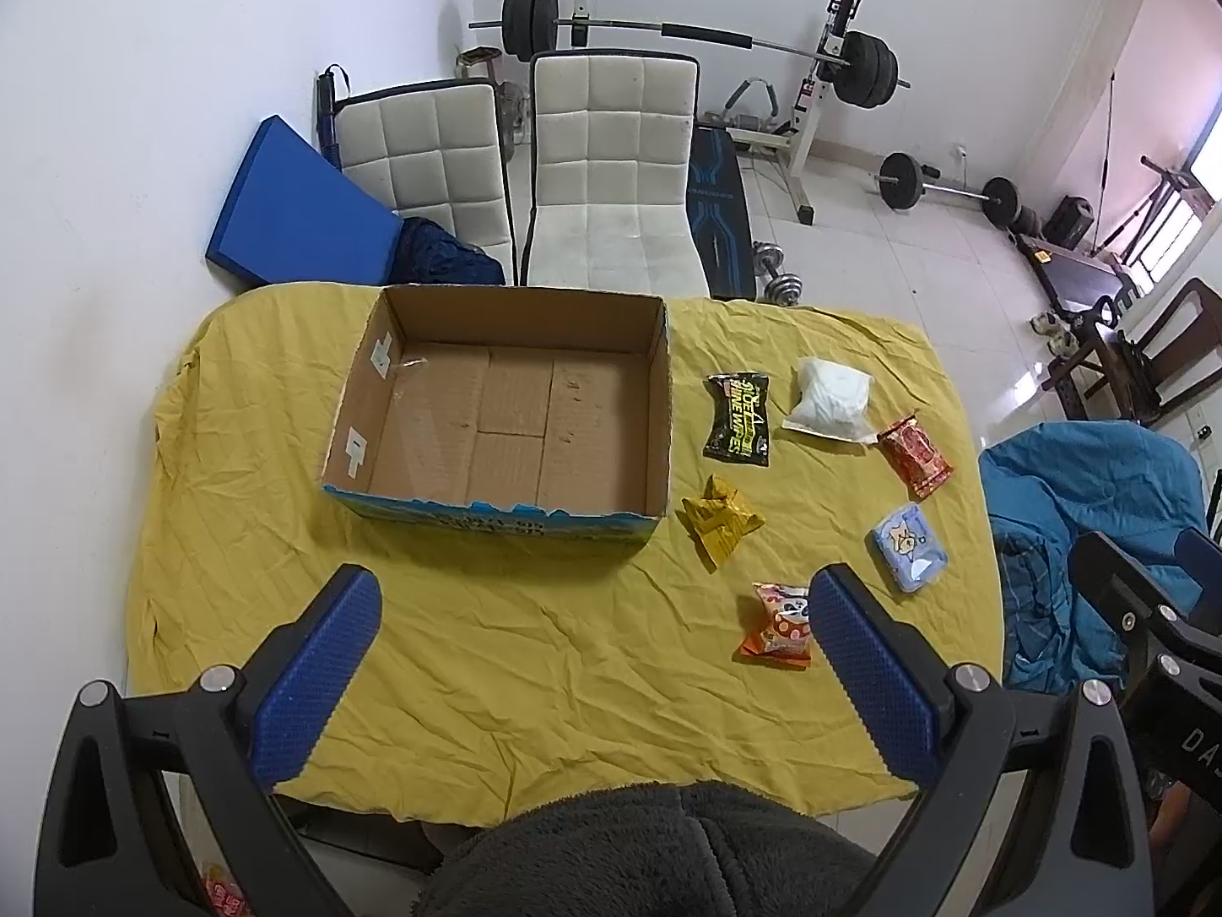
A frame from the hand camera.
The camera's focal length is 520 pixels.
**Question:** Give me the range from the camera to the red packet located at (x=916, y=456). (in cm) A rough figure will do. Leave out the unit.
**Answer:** 56

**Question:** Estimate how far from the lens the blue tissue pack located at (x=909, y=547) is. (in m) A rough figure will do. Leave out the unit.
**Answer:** 0.50

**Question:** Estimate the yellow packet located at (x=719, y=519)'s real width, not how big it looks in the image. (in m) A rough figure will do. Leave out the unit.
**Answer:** 0.07

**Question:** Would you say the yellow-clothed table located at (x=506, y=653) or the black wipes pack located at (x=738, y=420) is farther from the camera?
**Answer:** black wipes pack

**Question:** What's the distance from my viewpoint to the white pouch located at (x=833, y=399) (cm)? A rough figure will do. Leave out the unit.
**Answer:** 57

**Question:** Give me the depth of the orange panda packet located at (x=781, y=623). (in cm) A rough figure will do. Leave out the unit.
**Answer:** 45

